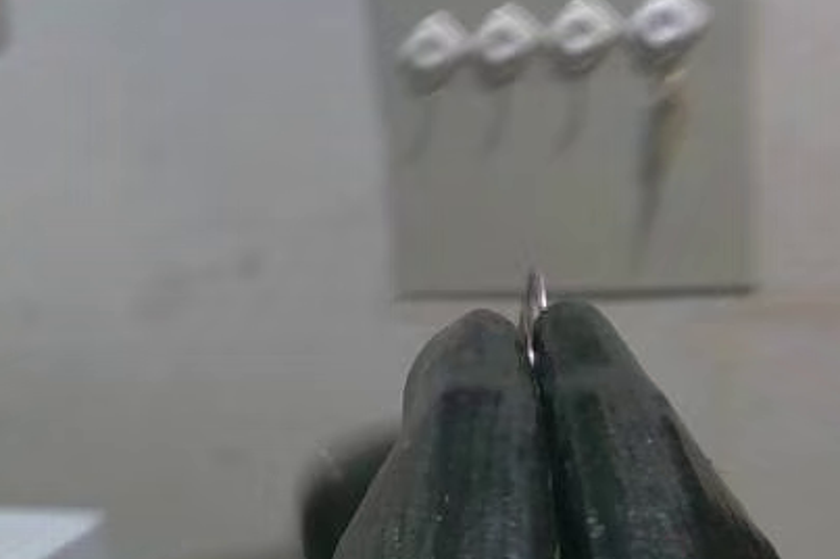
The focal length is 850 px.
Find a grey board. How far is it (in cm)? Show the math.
Pixel: (567, 122)
Endpoints: (379, 98), (750, 86)
Apparent size = sqrt((750 - 379)^2 + (98 - 86)^2) = 371 px
True size: about 29.3 cm
Distance from the camera = focal length * true size / apparent size = 850 * 29.3 / 371 = 67.1 cm
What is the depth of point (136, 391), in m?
0.852
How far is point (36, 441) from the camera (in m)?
0.896
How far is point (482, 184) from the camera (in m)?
0.692
